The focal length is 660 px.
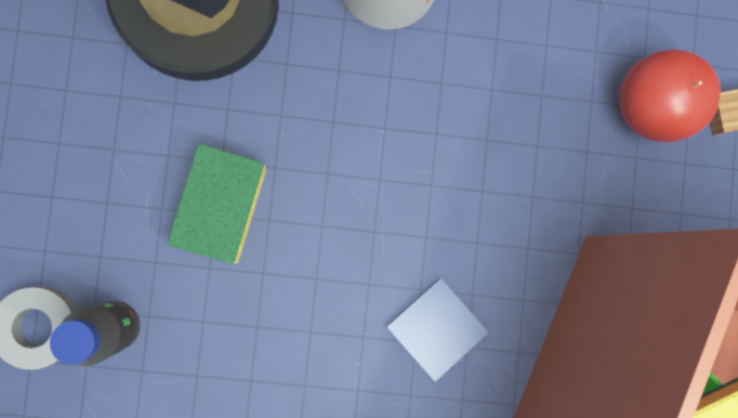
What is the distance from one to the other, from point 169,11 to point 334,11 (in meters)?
0.156

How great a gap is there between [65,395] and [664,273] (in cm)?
47.4

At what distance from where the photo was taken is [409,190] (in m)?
0.581

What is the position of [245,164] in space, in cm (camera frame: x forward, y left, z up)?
(53.7, 10.1, 3.7)

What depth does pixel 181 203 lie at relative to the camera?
1.742 ft

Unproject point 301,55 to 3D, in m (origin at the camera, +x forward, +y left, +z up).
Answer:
(0.580, 0.059, 0.134)

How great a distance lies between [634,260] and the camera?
48.7cm

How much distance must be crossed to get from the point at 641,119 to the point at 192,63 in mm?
373

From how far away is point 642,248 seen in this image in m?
0.484

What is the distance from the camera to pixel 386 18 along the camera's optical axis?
21.90 inches

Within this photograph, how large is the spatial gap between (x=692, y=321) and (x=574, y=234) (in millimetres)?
208

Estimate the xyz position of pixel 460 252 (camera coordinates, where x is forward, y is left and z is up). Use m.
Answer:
(0.582, -0.080, -0.039)

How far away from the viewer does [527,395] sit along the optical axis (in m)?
0.568

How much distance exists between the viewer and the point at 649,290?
0.449m

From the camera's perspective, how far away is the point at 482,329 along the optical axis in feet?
1.880

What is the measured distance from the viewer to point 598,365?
1.548ft

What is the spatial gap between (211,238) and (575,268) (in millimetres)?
315
